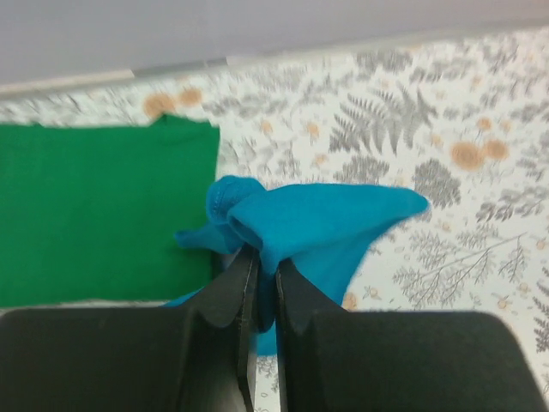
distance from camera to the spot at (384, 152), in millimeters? About 408 mm.
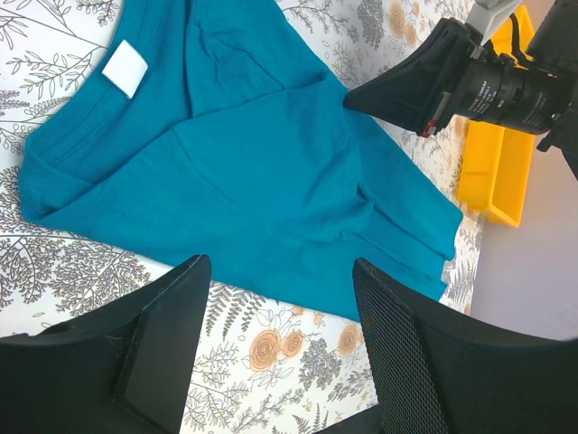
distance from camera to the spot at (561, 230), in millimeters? About 730 mm.
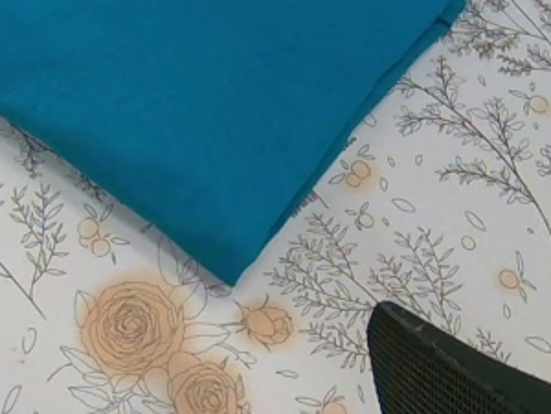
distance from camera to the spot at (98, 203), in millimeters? About 313 mm.
